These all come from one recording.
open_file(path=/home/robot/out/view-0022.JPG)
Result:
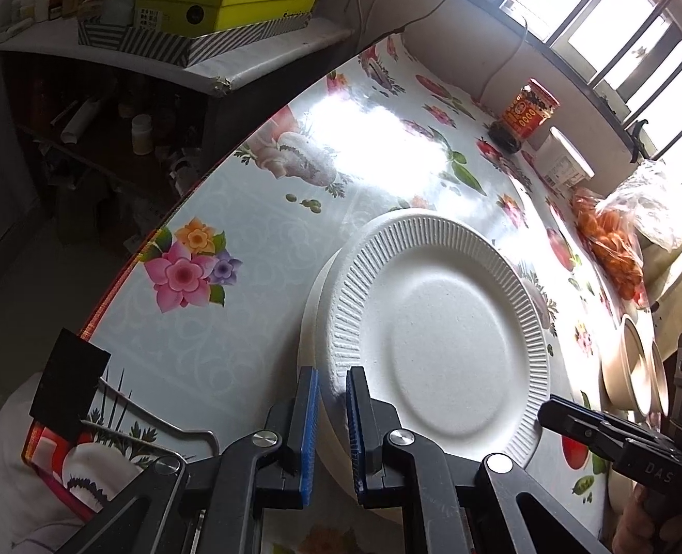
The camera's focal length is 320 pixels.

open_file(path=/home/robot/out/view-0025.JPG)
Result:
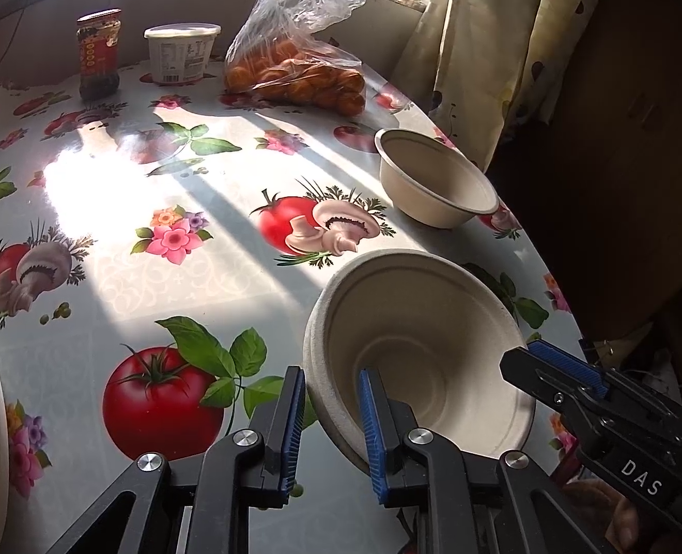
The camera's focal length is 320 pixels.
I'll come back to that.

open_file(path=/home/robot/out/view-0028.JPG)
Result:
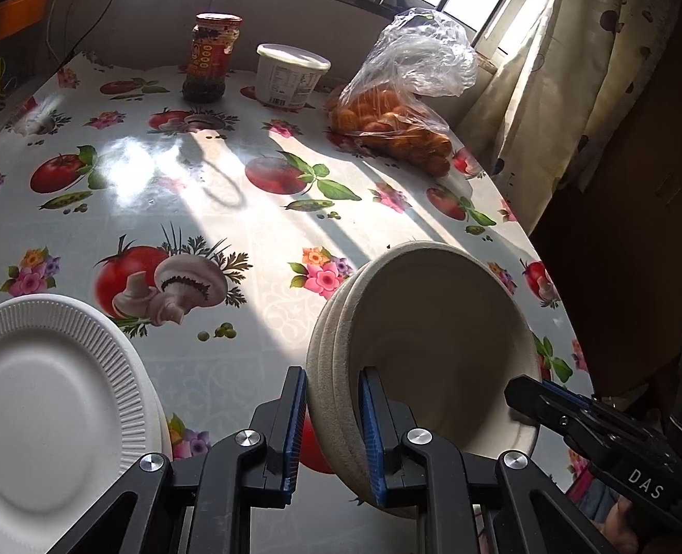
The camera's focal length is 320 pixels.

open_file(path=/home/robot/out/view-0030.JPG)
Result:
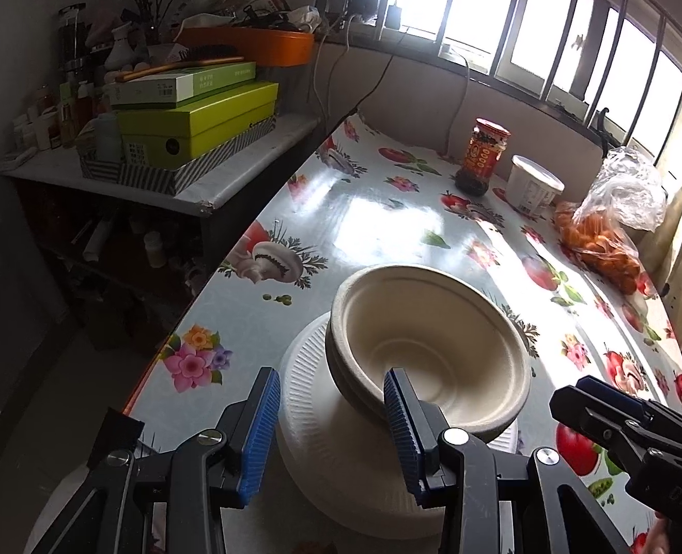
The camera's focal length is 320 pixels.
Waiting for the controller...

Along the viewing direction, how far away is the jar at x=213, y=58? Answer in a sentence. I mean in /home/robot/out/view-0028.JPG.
Looking through the camera, the jar at x=213, y=58 is about 33.2 cm away.
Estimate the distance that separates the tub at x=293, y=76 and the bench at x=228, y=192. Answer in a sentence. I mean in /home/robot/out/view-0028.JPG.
The estimated distance from the bench at x=228, y=192 to the tub at x=293, y=76 is 24.6 cm.
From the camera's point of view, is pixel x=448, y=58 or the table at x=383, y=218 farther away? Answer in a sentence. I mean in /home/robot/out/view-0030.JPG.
Of the table at x=383, y=218 and pixel x=448, y=58, the more distant from the viewpoint is pixel x=448, y=58.
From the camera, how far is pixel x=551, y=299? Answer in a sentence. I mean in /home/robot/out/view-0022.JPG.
The z-distance from the camera to pixel x=551, y=299 is 29.0 cm.
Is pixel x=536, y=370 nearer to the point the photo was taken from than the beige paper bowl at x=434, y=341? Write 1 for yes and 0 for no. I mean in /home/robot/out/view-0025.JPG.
1
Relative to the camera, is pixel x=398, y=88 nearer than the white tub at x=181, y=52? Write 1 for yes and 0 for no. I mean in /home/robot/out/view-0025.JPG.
0
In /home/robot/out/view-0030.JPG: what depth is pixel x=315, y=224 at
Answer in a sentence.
The range from the camera to pixel x=315, y=224 is 36.4 cm.
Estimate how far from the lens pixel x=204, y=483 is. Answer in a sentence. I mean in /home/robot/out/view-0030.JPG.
From where the picture was taken, pixel x=204, y=483 is about 5.7 cm away.
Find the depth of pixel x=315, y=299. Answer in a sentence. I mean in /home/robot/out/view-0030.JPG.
In camera coordinates, pixel x=315, y=299 has a depth of 28.2 cm.
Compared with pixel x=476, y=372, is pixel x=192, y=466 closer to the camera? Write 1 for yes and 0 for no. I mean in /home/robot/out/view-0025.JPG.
1
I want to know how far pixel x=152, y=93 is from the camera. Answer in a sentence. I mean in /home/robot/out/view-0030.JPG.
Looking through the camera, pixel x=152, y=93 is about 32.9 cm away.
